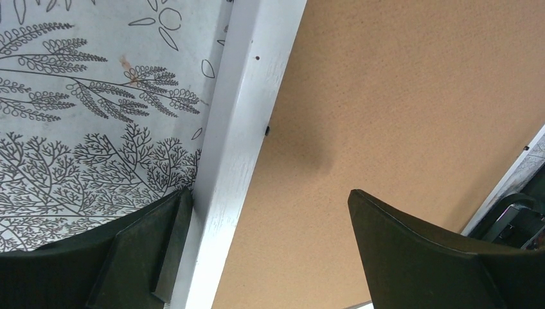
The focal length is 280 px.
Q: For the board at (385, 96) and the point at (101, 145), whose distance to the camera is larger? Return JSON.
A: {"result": "board at (385, 96)"}
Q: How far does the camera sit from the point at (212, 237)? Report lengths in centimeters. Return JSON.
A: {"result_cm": 15}
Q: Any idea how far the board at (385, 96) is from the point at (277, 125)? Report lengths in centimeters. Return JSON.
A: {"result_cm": 7}
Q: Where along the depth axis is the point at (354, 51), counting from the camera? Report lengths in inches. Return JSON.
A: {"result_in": 6}
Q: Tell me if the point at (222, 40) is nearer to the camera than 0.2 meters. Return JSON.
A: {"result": true}
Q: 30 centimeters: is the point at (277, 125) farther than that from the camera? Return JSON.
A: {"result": false}
